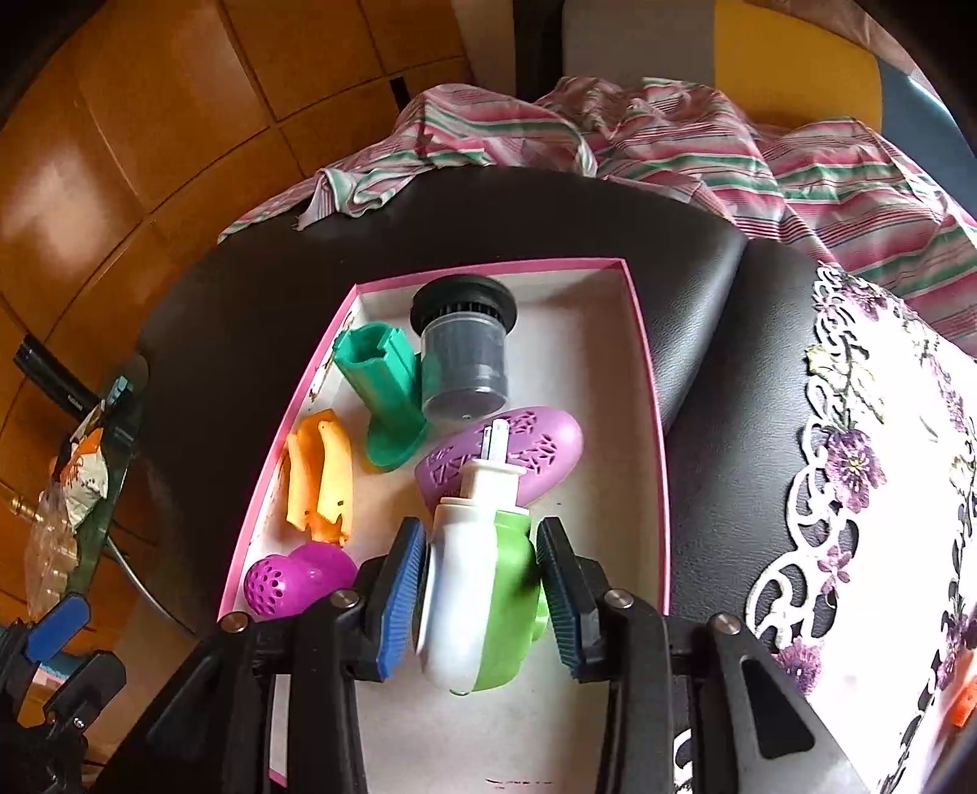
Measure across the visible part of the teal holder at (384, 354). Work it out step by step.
Actual size ~ 7.1 cm
Opposite edges: (364, 326), (410, 457)
Size in the image = sqrt((410 - 364)**2 + (457 - 326)**2) = 139 px
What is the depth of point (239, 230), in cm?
58.3
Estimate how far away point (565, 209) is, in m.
0.313
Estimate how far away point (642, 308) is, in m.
0.225
